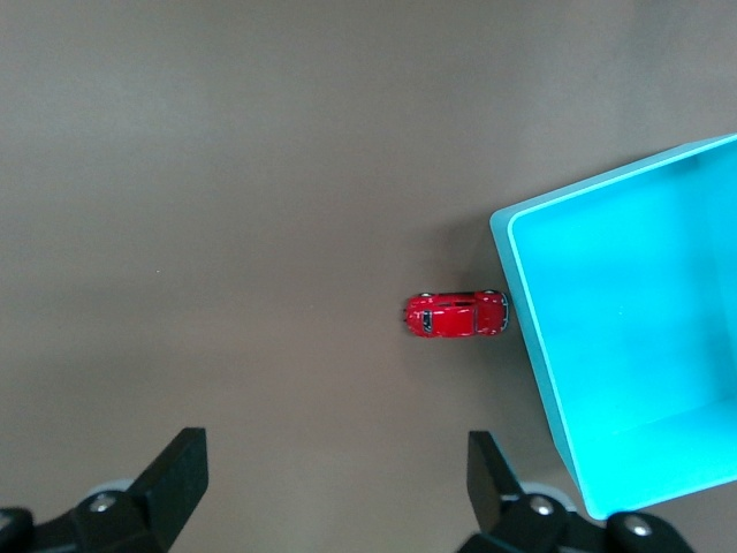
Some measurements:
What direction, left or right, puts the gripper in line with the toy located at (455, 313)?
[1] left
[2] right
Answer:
2
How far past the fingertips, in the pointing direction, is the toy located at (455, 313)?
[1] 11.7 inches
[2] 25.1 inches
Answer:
1
